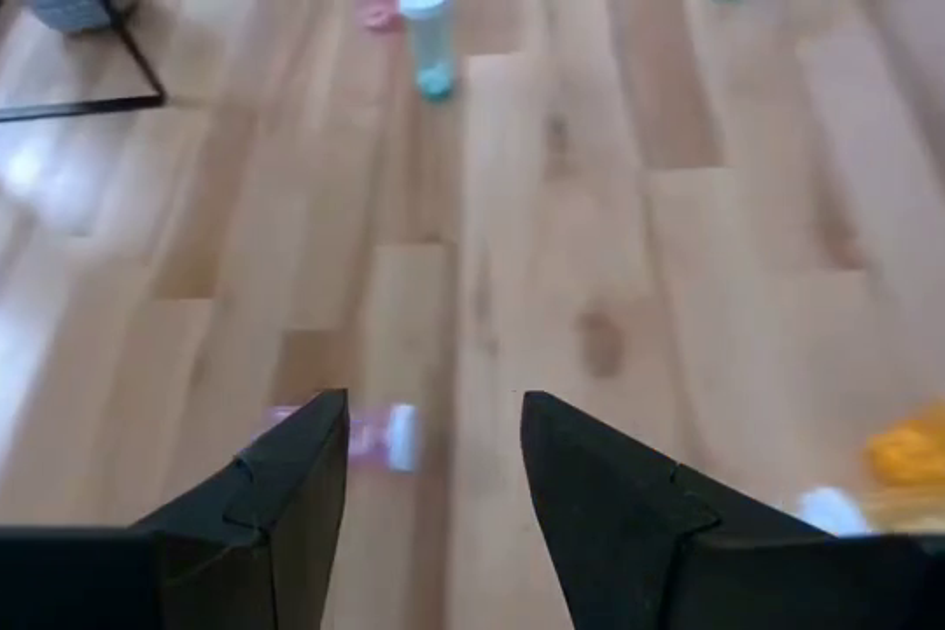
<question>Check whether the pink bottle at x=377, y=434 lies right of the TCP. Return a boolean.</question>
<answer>false</answer>
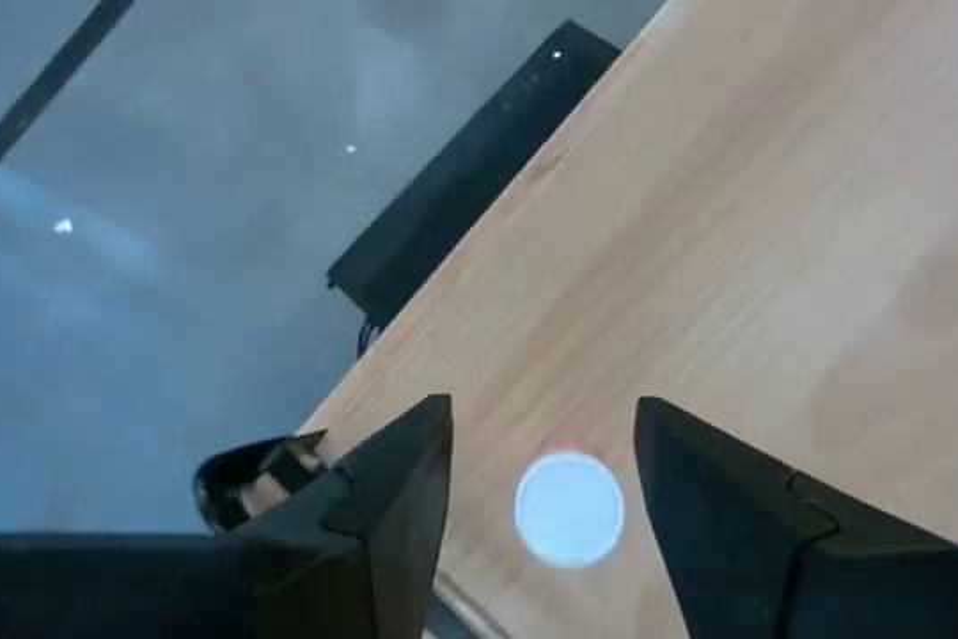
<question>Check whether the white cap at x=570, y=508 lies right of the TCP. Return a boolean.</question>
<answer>true</answer>
